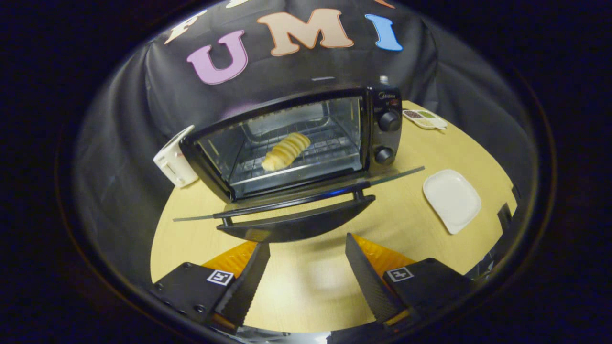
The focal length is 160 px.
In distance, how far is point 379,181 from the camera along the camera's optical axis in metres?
0.29

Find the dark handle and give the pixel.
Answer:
[296, 224]

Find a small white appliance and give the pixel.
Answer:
[174, 160]

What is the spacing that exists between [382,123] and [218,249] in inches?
15.13

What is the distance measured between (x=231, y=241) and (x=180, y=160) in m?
0.34

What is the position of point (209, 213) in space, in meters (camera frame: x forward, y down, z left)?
(0.310, 0.096, 0.240)

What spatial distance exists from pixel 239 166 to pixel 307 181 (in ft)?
0.53

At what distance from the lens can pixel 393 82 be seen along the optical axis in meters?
0.57

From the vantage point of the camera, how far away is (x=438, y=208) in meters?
0.21

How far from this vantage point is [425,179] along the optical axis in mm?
269

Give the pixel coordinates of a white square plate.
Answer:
(452,199)

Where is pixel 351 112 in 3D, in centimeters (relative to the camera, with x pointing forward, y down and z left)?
(24.0, -12.8, -7.2)

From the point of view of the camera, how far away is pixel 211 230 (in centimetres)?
27.6

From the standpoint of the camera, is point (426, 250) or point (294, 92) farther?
point (294, 92)

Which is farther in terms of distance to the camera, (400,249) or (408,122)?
(408,122)

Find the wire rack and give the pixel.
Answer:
(325, 148)

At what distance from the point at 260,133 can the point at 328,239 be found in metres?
0.38

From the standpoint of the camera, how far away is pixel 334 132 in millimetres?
381

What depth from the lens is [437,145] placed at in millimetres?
336

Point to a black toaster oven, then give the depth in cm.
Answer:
(382, 129), 20.7 cm

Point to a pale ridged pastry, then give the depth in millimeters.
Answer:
[286, 151], 248 millimeters

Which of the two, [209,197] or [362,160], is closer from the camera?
[362,160]

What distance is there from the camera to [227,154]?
288 mm
